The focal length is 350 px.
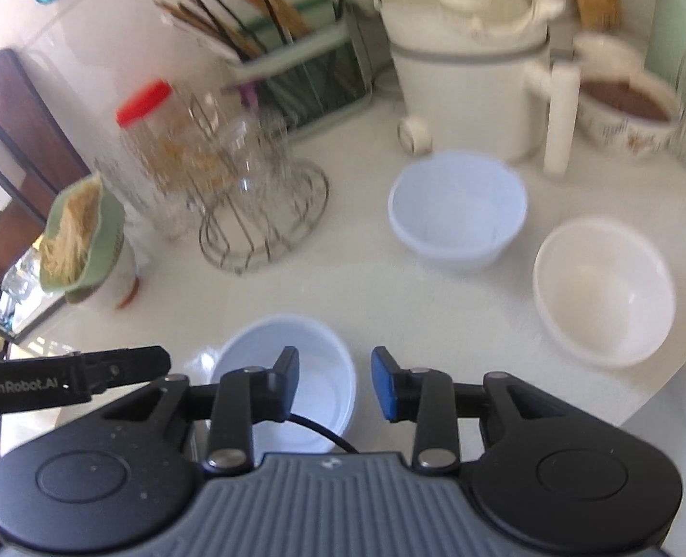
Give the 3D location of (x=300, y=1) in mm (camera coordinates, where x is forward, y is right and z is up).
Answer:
(393, -58, 400)

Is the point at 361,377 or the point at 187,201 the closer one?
the point at 361,377

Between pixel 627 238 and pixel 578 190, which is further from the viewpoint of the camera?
pixel 578 190

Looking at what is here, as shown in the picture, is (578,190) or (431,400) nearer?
(431,400)

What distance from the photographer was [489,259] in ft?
0.87

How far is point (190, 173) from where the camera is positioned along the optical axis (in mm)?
366

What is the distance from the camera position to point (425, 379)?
0.301 feet

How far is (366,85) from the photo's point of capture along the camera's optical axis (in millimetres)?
460

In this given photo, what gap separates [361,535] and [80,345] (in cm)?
50.8

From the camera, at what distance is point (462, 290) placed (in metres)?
0.28

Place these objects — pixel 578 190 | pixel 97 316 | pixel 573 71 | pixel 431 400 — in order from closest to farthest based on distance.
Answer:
pixel 431 400
pixel 573 71
pixel 578 190
pixel 97 316

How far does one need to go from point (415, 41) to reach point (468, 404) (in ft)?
0.97

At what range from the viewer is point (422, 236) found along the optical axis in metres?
0.32

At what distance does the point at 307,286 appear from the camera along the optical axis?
13.01 inches

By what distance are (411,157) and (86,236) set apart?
369mm

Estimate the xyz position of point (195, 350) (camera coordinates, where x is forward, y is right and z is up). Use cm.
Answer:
(32.7, -14.7, -7.3)

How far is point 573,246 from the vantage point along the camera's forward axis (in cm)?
23.4

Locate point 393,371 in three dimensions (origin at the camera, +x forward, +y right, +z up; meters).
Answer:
(0.100, 0.015, -0.027)

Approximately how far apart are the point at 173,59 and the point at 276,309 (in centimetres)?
40.0

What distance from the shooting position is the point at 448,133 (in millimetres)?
326

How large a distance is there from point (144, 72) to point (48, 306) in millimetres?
412

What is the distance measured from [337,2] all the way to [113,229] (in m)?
0.42

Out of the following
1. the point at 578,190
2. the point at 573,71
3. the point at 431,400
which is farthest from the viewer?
the point at 578,190
